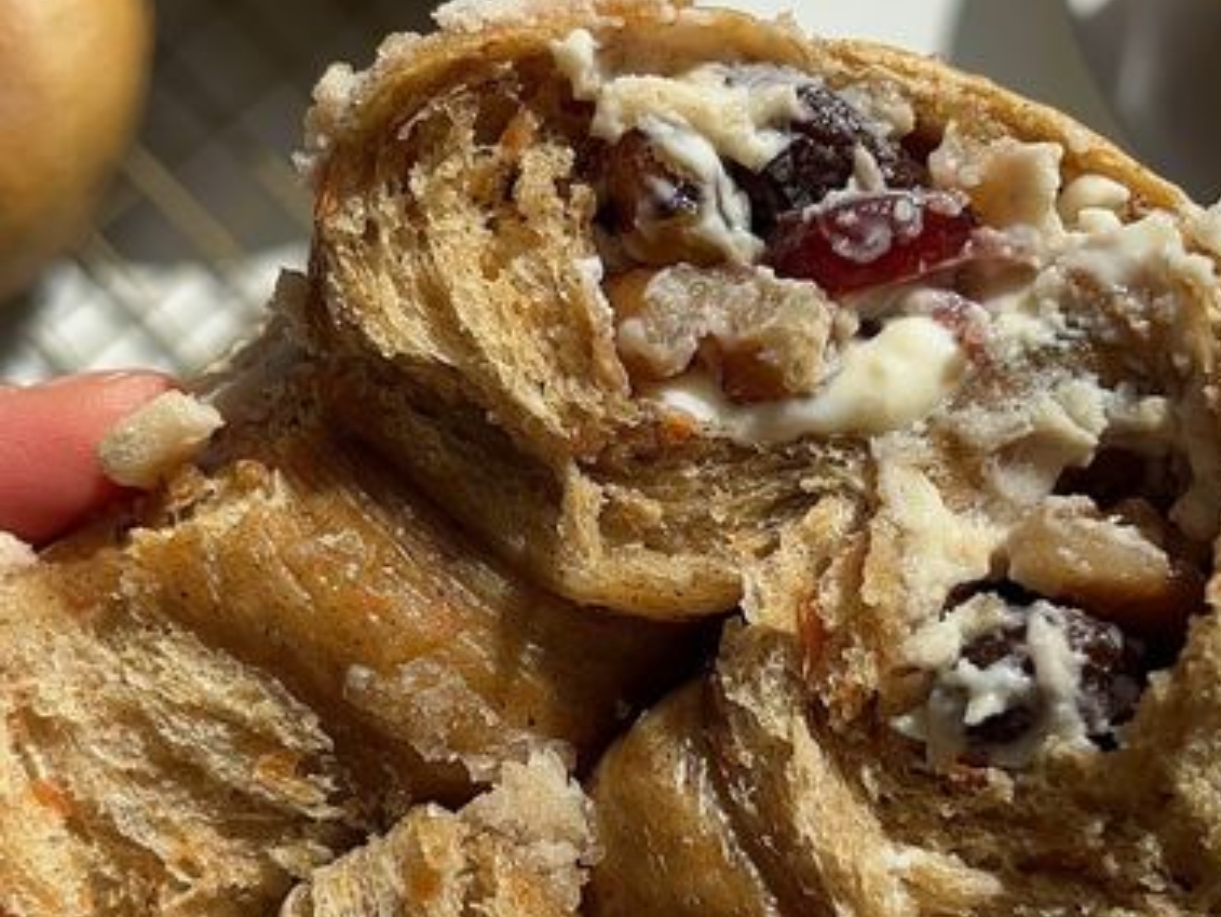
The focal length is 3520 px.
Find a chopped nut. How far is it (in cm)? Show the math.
Position in the image: (727, 328)
Edges: (613, 309), (830, 345)
Apparent size = √((830 − 613)² + (345 − 309)²) = 220 px
True size ≈ 2.1 cm
Depth = focal length × true size / apparent size = 3520 × 2.1 / 220 = 33.6 cm
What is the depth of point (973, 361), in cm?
32.9
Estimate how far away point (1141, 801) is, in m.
0.319
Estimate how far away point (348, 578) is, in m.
0.336
